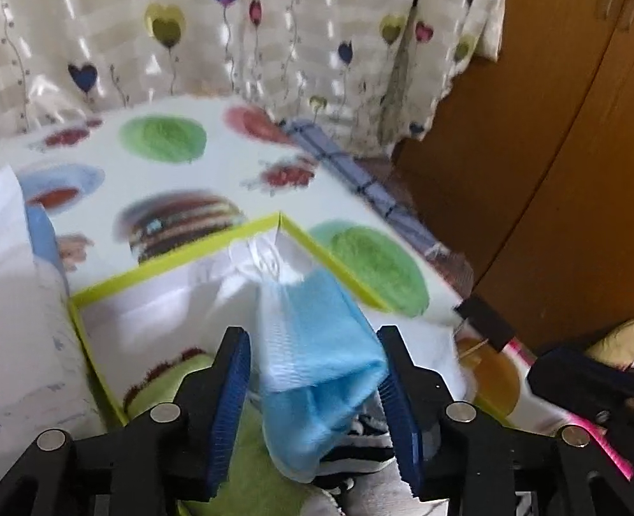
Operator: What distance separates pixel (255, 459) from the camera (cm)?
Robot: 13.6
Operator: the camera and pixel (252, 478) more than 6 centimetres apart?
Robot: yes
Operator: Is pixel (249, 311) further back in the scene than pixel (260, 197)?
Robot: no
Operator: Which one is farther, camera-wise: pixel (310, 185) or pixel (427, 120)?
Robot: pixel (427, 120)
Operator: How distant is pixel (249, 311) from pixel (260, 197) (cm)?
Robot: 12.1
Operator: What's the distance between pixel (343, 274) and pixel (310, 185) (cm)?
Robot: 13.3
